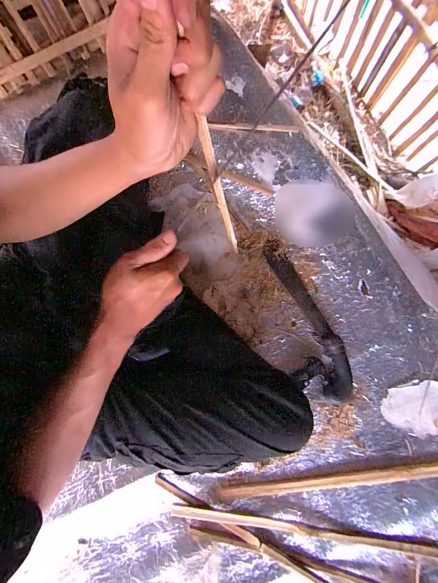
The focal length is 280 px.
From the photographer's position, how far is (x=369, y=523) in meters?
0.575

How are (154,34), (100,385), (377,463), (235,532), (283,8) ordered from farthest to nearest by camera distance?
(283,8)
(377,463)
(235,532)
(100,385)
(154,34)

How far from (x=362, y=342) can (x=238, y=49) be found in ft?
2.539

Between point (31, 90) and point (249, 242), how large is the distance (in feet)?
2.287

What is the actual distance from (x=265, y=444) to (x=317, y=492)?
240 mm

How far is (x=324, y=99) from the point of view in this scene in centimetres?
142.9

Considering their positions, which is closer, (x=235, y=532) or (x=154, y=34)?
(x=154, y=34)

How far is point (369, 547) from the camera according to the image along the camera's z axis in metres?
0.569

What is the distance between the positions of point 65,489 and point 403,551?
659 millimetres

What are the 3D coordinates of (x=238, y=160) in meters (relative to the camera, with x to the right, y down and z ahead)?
(0.041, -0.305, 0.637)

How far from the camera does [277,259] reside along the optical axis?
2.091 ft

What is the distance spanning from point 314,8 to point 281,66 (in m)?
0.308

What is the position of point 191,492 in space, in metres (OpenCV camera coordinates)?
(-0.058, 0.392, 0.550)

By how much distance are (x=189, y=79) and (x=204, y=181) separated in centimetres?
48.7

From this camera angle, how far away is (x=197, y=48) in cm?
16.6

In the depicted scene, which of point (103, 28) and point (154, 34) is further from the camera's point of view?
point (103, 28)

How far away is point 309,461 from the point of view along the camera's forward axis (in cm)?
58.5

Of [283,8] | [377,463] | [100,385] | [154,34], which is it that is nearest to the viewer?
[154,34]

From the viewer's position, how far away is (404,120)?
4.317 feet

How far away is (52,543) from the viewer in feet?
1.733

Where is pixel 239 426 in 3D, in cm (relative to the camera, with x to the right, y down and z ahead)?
(3.0, 21.5, 45.4)

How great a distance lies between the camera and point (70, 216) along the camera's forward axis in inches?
11.82

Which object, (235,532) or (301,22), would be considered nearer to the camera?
(235,532)
